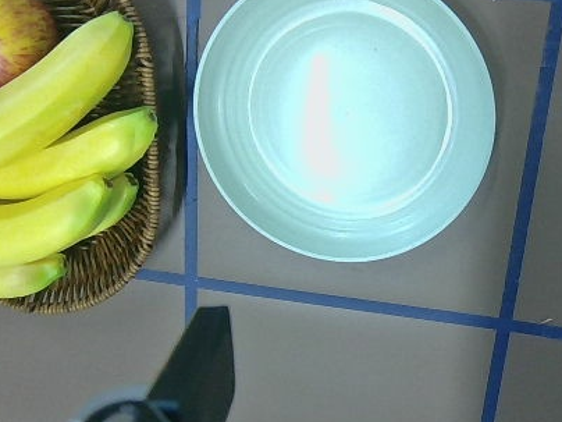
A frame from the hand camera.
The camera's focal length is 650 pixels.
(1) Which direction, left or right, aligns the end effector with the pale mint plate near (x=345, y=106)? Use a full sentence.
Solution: For alignment with the pale mint plate near (x=345, y=106), the direction of travel is left.
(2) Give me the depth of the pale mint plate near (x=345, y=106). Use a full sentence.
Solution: The pale mint plate near (x=345, y=106) is at a depth of 43.5 centimetres.
